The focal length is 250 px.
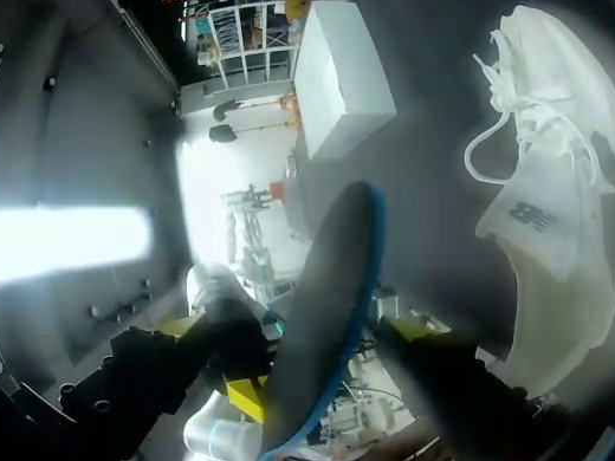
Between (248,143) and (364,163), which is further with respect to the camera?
(248,143)

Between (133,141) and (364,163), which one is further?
(133,141)

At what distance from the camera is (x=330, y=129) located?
18.44 inches

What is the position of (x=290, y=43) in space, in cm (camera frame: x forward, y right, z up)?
(331.0, -25.2, 313.2)

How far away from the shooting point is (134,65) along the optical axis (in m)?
2.555

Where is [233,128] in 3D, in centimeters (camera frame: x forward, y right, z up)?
(452.6, -145.9, 204.0)

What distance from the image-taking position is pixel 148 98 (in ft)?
10.777

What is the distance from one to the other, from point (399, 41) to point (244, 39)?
3940 mm

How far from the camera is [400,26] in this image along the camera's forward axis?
0.279m

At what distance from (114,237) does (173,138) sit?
2748 millimetres

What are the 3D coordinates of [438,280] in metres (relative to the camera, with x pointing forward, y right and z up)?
(0.372, 0.220, -0.084)

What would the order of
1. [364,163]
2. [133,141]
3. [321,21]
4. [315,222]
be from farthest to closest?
1. [133,141]
2. [315,222]
3. [364,163]
4. [321,21]

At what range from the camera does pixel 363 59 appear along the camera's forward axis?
0.372 metres

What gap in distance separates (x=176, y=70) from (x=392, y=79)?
563.2 cm

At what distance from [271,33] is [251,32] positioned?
0.356 metres

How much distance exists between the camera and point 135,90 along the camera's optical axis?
280.6 centimetres

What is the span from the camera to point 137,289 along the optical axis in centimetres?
301.9

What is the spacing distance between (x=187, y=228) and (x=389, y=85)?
4.771 m

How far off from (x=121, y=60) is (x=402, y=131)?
13.298ft

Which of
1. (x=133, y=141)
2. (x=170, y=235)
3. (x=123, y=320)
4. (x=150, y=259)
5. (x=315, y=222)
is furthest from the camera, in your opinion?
(x=170, y=235)

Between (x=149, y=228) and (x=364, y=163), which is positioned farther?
(x=149, y=228)

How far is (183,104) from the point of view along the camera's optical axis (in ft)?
14.321

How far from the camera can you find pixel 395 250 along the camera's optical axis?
1.714 ft
